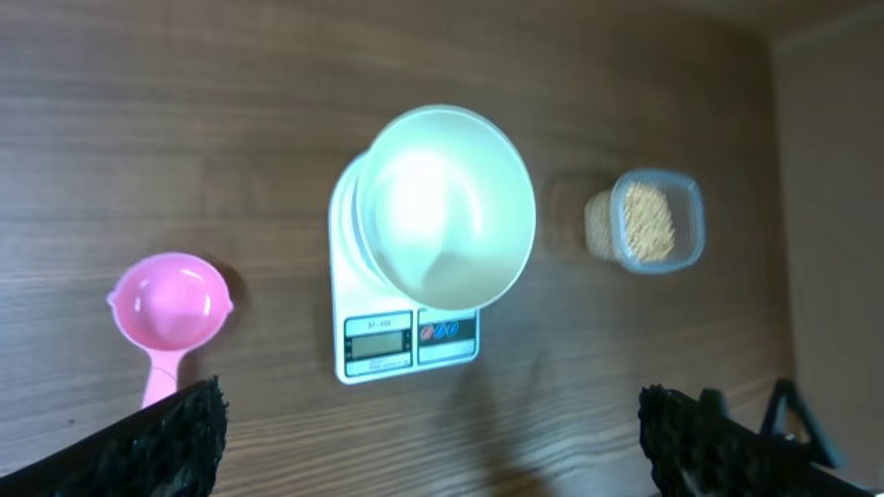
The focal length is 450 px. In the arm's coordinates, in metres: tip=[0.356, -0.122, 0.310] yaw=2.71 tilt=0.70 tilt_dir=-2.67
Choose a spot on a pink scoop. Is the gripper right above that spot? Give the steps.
Pink scoop: pixel (170, 303)
Where the gripper would land: (265, 313)
Error right in the picture ≈ -0.072 m
Error up in the picture ≈ 0.010 m
Picture right, in the arm's axes = (cos(yaw), sin(yaw)) = (cos(2.71), sin(2.71)) = (-0.908, 0.418)
Picture up, in the arm's axes = (-sin(yaw), cos(yaw)) = (-0.418, -0.908)
Move = error right × picture right + error up × picture up = -0.072 × (-0.908, 0.418) + 0.010 × (-0.418, -0.908) = (0.061, -0.039) m
Target = tip + move = (0.356, -0.122) + (0.061, -0.039) = (0.417, -0.161) m
Distance to move = √(0.061² + (-0.039)²) = 0.072 m
Lined up (within 0.02 m)? 0.072 ≥ 0.02, so no
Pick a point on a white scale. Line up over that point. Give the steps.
White scale: pixel (397, 337)
Where the gripper would land: (265, 313)
Error right in the picture ≈ 0.116 m
Error up in the picture ≈ -0.024 m
Picture right, in the arm's axes = (cos(yaw), sin(yaw)) = (cos(2.71), sin(2.71)) = (-0.908, 0.418)
Picture up, in the arm's axes = (-sin(yaw), cos(yaw)) = (-0.418, -0.908)
Move = error right × picture right + error up × picture up = 0.116 × (-0.908, 0.418) + (-0.024) × (-0.418, -0.908) = (-0.095, 0.070) m
Target = tip + move = (0.356, -0.122) + (-0.095, 0.070) = (0.261, -0.052) m
Distance to move = √((-0.095)² + 0.070²) = 0.118 m
Lined up before moving (within 0.02 m)? 0.118 ≥ 0.02, so no
